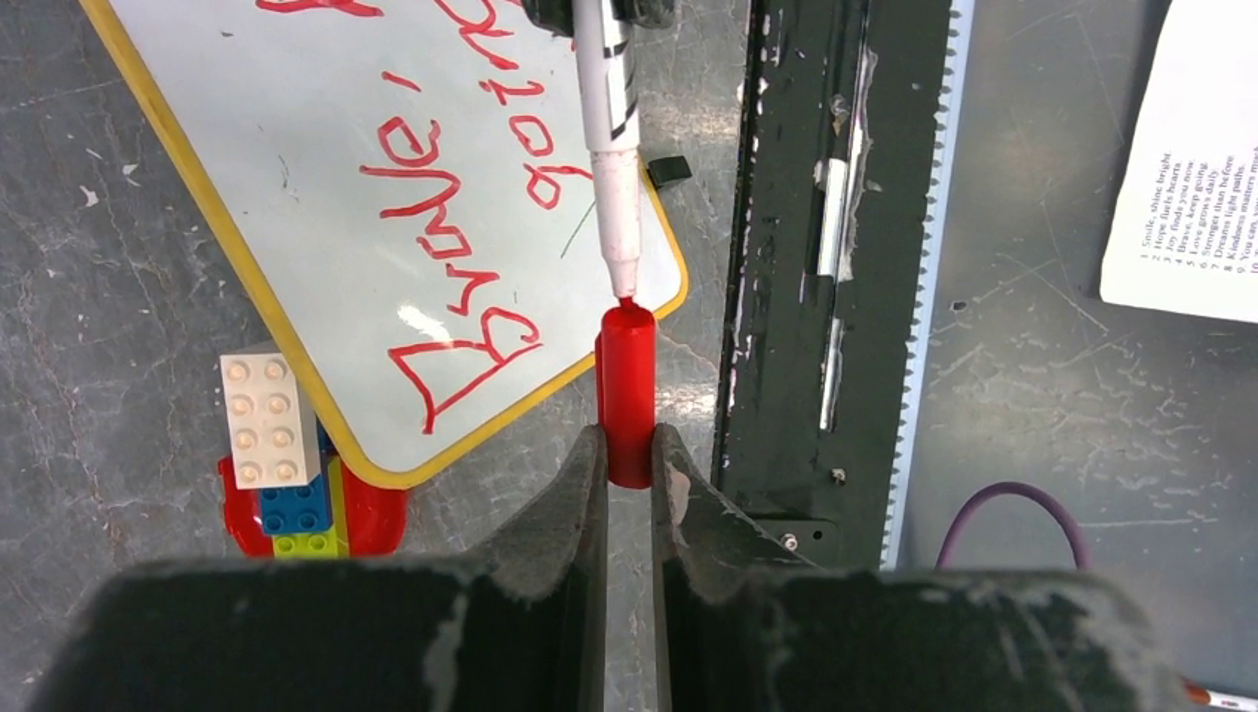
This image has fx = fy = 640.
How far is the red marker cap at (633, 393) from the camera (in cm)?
13.7
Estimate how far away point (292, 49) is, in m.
0.223
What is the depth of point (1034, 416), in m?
0.429
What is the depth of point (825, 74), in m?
0.377
